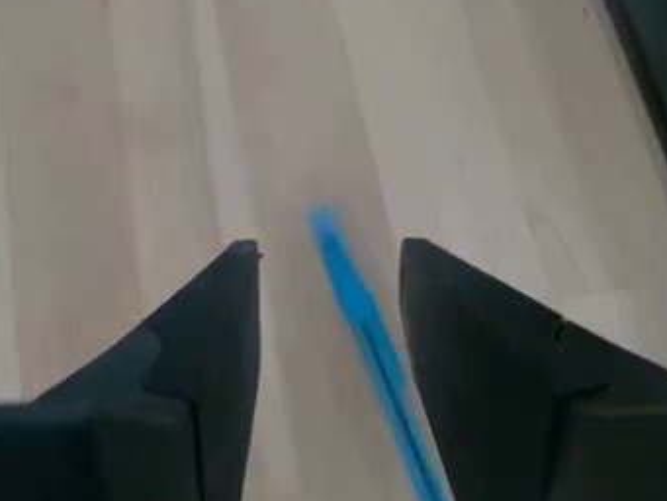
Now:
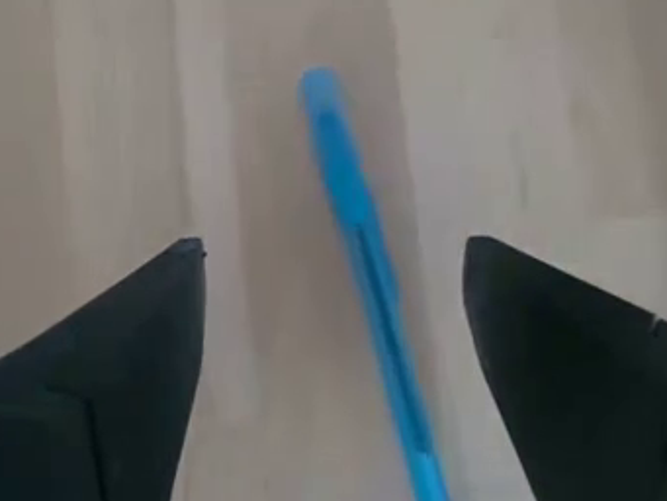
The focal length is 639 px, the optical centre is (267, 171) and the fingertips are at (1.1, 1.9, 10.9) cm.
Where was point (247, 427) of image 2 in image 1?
[294, 498]
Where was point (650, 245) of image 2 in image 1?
[614, 317]
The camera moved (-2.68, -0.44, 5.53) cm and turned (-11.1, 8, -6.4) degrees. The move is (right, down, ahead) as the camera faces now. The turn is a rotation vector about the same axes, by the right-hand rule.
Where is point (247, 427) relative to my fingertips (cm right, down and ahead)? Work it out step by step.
Match in image 1: (294, 498)
Lens distortion: small
Without the rotation = (294, 498) rotated by (11.1, -8, 6.4) degrees = (178, 352)
Shift in y = 352 - 427 = -75 px
Pixels from centre = 352 - 171 = 181 px
Depth = (focal length * move down - pixels from centre * move ahead) / shift = (639 * (-0.44) - 181 * 5.53) / (-75) = (-281.16 - 1000.93) / (-75) = -1282.09 / (-75) = 17.1 cm
Right of the camera = (x - centre x) * depth / focal length = (247 - 267) * 17.1 / 639 = -0.5 cm
Down from the camera = (y - centre y) * depth / focal length = (427 - 171) * 17.1 / 639 = 6.9 cm
From the fingertips = (right, down, depth) - fingertips = (-0.5, 6.9, 17.1) - (1.1, 1.9, 10.9) = (-1.6, 5.0, 6.2) cm
Between the fingers? no
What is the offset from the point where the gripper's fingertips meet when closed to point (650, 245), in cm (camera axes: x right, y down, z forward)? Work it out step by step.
Match in image 1: (614, 317)
Lens distortion: small
Without the rotation = (614, 317) rotated by (11.1, -8, 6.4) degrees = (488, 215)
Shift in x = 488 - 650 = -162 px
Pixels from centre = 488 - 267 = 221 px
Depth = (focal length * move right - pixels from centre * move ahead) / shift = (639 * (-2.68) - 221 * 5.53) / (-162) = (-1712.52 - 1222.13) / (-162) = -2934.65 / (-162) = 18.1 cm
Right of the camera ≈ 11.0 cm
Down from the camera ≈ 2.1 cm
From the fingertips = (right, down, depth) - fingertips = (11.0, 2.1, 18.1) - (1.1, 1.9, 10.9) = (9.9, 0.2, 7.2) cm
Between the fingers? no
